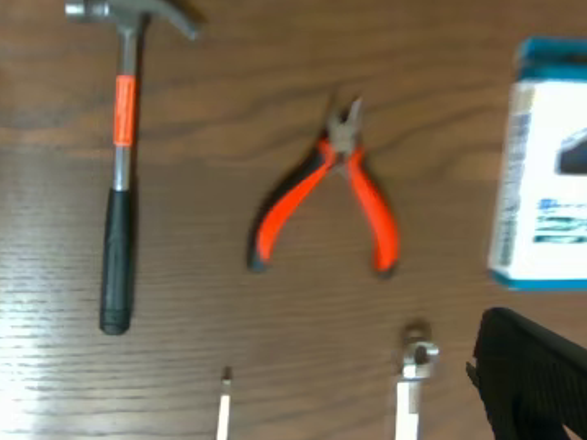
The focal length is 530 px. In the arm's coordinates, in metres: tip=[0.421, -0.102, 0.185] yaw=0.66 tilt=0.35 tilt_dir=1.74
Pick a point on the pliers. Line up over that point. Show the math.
Pliers: at (336, 152)
Going straight down, the gripper lands at: (155, 177)
Gap right in the image ≈ 0.098 m
Gap up in the image ≈ 0.014 m
Image right, in the arm's axes = (cos(yaw), sin(yaw)) = (cos(0.66), sin(0.66)) = (0.790, 0.613)
Image up, in the arm's axes = (-sin(yaw), cos(yaw)) = (-0.613, 0.790)
Move = gap right · image right + gap up · image up = 0.098 · (0.790, 0.613) + 0.014 · (-0.613, 0.790) = (0.069, 0.071) m
New position = tip + move = (0.421, -0.102) + (0.069, 0.071) = (0.490, -0.031) m
Length of the move = √(0.069² + 0.071²) = 0.099 m
Lined up to begin with (within 0.02 m)? 0.099 ≥ 0.02, so no
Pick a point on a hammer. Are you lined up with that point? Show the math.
Hammer: at (125, 7)
Going straight down, the gripper lands at: (155, 177)
Gap right in the image ≈ -0.015 m
Gap up in the image ≈ 0.088 m
Image right, in the arm's axes = (cos(yaw), sin(yaw)) = (cos(0.66), sin(0.66)) = (0.790, 0.613)
Image up, in the arm's axes = (-sin(yaw), cos(yaw)) = (-0.613, 0.790)
Move = gap right · image right + gap up · image up = -0.015 · (0.790, 0.613) + 0.088 · (-0.613, 0.790) = (-0.066, 0.060) m
New position = tip + move = (0.421, -0.102) + (-0.066, 0.060) = (0.355, -0.042) m
Length of the move = √((-0.066)² + 0.060²) = 0.089 m
Lined up (within 0.02 m)? 0.089 ≥ 0.02, so no
